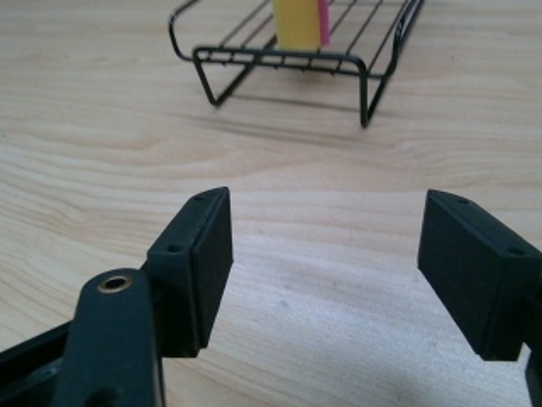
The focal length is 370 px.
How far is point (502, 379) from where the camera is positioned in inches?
4.66

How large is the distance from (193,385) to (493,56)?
26.6 centimetres

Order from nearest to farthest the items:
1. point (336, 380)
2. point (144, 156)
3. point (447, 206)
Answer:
1. point (447, 206)
2. point (336, 380)
3. point (144, 156)

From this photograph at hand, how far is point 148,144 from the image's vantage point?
248 millimetres

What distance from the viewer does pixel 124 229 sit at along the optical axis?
0.658ft

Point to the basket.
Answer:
(293,58)

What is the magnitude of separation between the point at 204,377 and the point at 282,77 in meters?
0.208

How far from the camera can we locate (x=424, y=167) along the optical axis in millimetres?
187

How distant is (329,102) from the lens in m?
0.239

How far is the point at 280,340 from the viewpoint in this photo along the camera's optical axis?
0.144m

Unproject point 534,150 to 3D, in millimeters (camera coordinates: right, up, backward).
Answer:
(136, 28, -180)

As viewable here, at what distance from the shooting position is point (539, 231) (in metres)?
0.150

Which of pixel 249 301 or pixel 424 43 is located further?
pixel 424 43

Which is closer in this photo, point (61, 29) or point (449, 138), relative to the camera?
point (449, 138)

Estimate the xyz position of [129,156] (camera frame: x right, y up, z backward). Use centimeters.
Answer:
(-9.0, 3.0, -24.3)

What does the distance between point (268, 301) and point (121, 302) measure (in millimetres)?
98

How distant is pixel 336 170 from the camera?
0.198 m

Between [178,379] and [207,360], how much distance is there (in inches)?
0.48
